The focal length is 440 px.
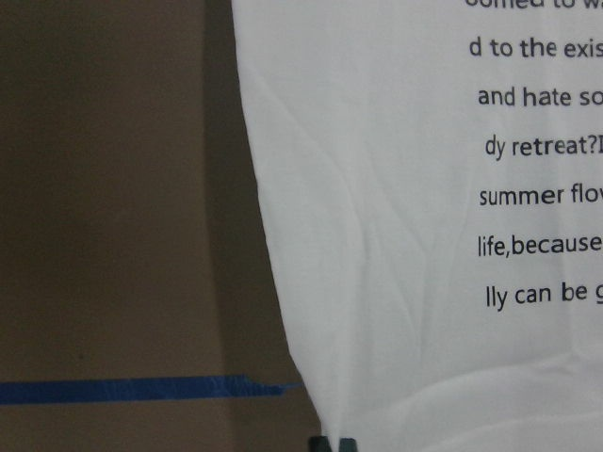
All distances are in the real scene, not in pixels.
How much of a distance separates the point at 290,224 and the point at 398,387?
3.44 inches

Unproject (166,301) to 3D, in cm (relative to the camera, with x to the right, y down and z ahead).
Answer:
(-6.0, 3.3, 19.5)

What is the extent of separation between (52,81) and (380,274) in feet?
0.540

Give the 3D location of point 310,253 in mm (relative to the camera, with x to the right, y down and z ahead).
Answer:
(4, 10, 182)

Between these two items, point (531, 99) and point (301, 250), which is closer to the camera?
point (301, 250)

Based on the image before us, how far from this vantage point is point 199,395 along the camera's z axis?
7.75 inches

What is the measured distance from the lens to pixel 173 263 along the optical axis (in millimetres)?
195

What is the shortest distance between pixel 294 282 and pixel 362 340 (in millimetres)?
38

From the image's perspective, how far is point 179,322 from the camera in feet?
0.641

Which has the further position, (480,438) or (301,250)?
(480,438)

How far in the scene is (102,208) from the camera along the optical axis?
192mm

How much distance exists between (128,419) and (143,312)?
49 millimetres

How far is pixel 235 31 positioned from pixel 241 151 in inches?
2.01

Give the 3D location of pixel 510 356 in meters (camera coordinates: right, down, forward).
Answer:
(0.099, 0.061, 0.209)

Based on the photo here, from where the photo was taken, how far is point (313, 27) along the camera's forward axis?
0.191m

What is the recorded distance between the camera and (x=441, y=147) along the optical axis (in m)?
0.201

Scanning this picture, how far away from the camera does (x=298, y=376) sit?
20.1 cm

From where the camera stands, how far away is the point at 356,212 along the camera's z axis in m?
0.188

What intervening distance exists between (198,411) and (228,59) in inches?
6.22

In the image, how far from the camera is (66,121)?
0.190 m

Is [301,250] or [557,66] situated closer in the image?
[301,250]
